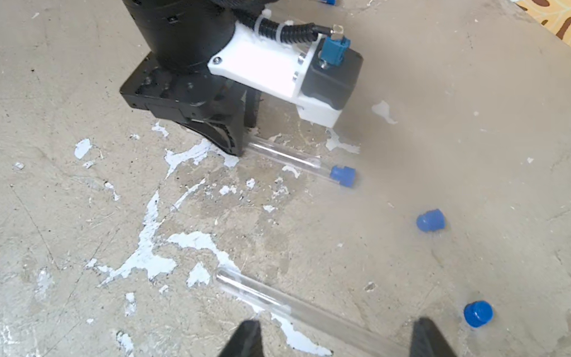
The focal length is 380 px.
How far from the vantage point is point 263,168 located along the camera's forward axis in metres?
0.34

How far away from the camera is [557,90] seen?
16.64 inches

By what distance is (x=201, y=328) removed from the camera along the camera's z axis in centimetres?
27.9

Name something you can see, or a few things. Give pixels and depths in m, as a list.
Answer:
- unstoppered test tube [311, 316]: 0.284 m

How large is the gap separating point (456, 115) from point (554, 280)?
172 millimetres

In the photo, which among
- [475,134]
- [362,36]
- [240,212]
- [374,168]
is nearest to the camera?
[240,212]

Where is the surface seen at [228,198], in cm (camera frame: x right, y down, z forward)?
(-4.4, 1.4, 32.3)

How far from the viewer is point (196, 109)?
0.785 feet

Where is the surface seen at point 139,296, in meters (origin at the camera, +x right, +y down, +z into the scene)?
(-0.097, 0.073, 0.285)

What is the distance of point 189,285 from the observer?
0.955 feet

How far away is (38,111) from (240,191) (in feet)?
0.60

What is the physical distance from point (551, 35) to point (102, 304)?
599mm

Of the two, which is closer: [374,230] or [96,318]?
[96,318]

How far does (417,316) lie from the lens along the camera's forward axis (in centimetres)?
29.2

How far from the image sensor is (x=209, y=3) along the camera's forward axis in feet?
0.74

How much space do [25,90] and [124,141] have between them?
0.10 m

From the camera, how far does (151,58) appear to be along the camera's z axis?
0.860ft

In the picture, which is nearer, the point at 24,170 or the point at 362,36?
the point at 24,170
